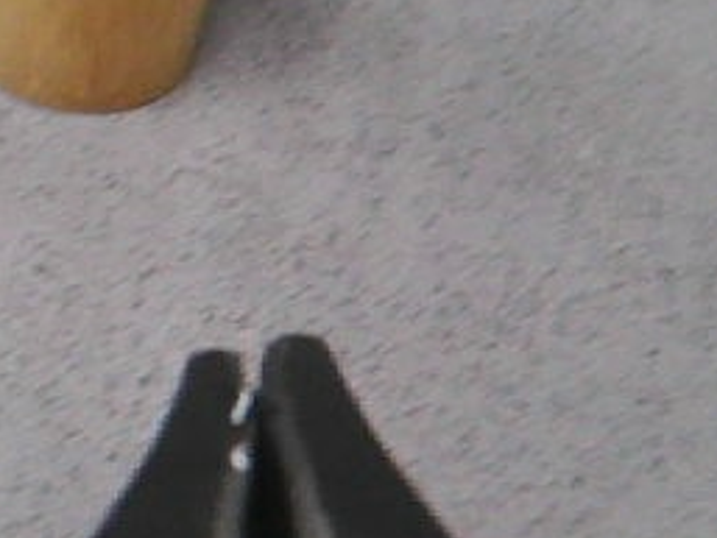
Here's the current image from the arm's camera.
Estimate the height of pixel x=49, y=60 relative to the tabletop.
2.3 centimeters.
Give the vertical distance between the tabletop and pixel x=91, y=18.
4.1 centimeters.
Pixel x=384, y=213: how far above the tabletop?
0.0 centimeters.
